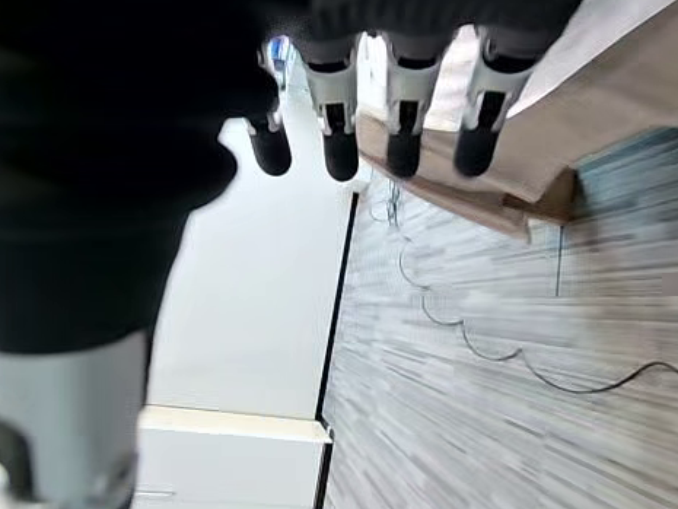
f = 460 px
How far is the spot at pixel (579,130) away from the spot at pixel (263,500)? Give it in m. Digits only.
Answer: 2.100
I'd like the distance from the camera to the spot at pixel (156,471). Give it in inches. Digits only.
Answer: 79.2
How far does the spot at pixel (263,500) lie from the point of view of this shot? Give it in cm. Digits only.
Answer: 210.4
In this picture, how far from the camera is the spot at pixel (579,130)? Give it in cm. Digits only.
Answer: 55.1
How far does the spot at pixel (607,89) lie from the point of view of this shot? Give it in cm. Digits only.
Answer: 45.5
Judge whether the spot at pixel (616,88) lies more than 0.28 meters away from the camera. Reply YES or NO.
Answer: YES
